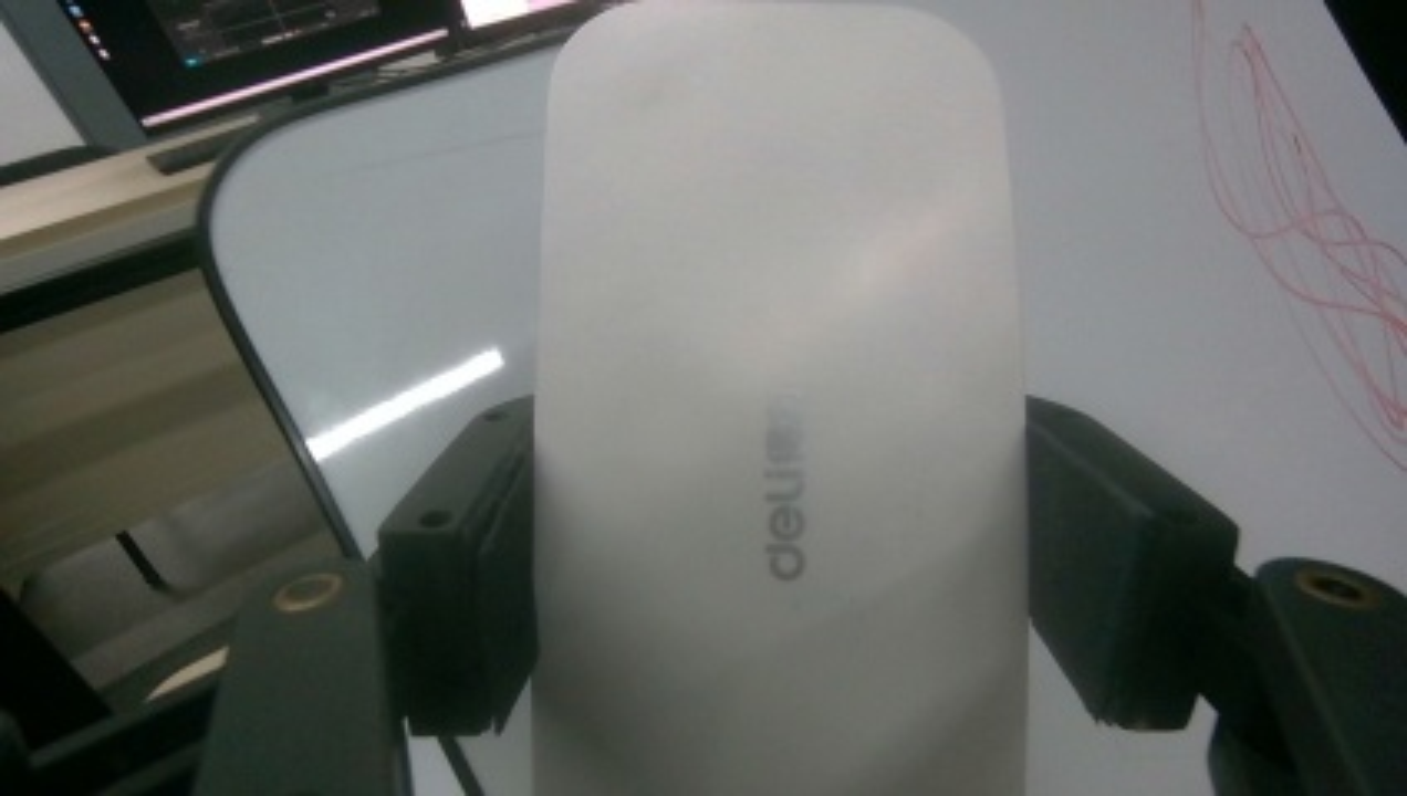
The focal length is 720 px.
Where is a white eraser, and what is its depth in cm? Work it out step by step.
Position in the image: (784, 396)
Edge pixels: (539, 399), (1020, 399)
Span in the image = 1020 − 539 = 481 px
Actual span ≈ 5.9 cm
Depth = focal length × actual span ÷ span in the image = 720 × 5.9 ÷ 481 = 8.8 cm
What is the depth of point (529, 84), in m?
0.19
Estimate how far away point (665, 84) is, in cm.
9.4
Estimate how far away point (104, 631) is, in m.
1.44
